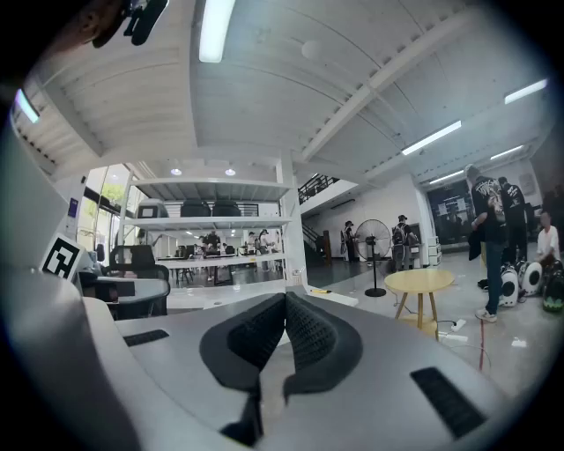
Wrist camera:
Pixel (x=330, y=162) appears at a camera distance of 2926 millimetres.
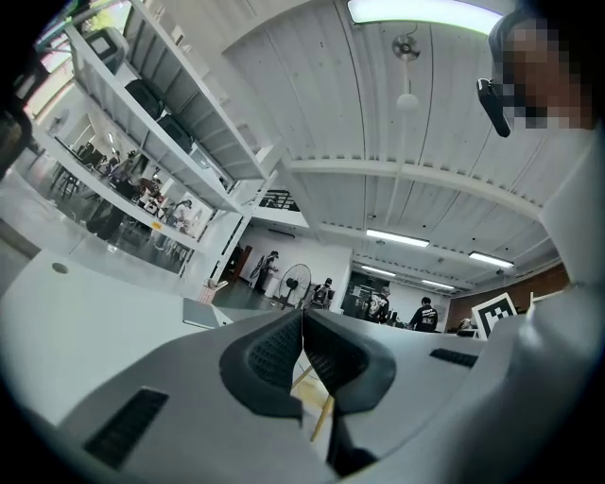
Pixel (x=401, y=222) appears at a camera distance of 2705 millimetres.
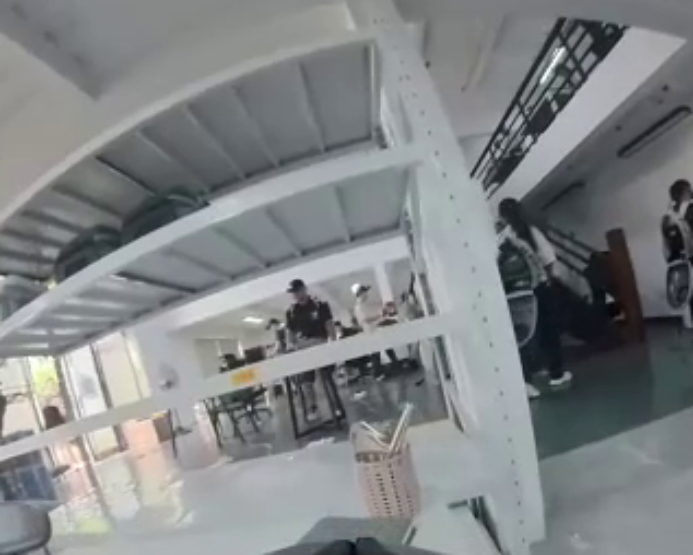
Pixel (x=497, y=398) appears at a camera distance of 735 millimetres.
